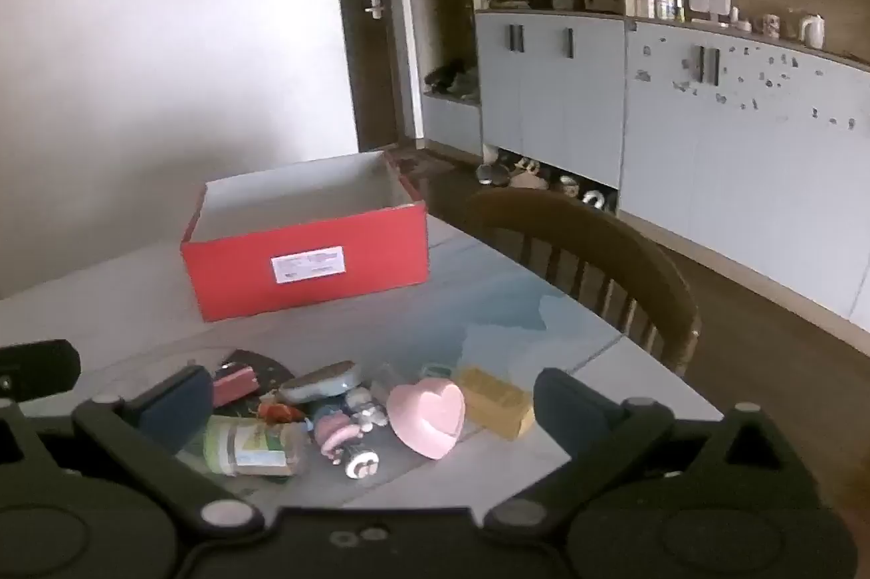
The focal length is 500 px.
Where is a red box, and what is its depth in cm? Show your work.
Position in the image: (325, 230)
Edges: (183, 256), (425, 211)
Apparent size = sqrt((425 - 183)^2 + (256 - 211)^2) = 246 px
True size ≈ 26.8 cm
Distance from the camera = focal length * true size / apparent size = 500 * 26.8 / 246 = 54.5 cm
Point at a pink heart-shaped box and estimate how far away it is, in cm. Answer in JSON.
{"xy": [428, 410], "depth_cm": 34.4}
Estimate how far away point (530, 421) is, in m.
0.367
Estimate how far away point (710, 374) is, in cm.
124.2
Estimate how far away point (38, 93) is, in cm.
102.6
